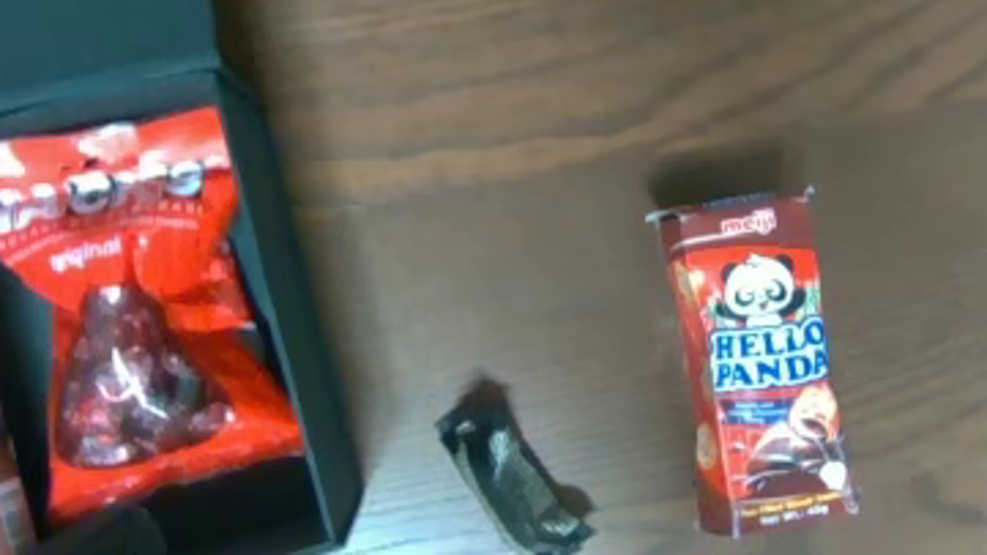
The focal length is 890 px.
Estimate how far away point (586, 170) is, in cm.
41.8
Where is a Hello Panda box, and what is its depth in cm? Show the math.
Pixel: (742, 247)
Opposite edges: (729, 202), (784, 525)
Apparent span = √((784 − 729)² + (525 − 202)²) = 328 px
Real span ≈ 14.1 cm
Distance = focal length × real span ÷ apparent span = 890 × 14.1 ÷ 328 = 38.3 cm
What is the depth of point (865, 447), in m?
0.436
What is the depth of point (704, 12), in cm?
42.8
